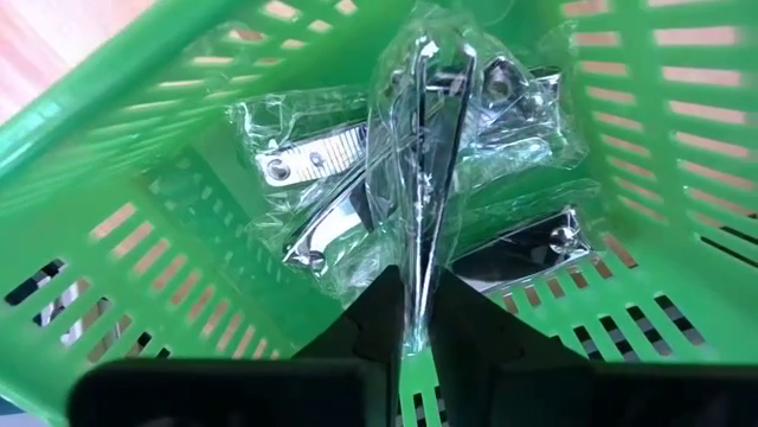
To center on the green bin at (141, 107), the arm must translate left.
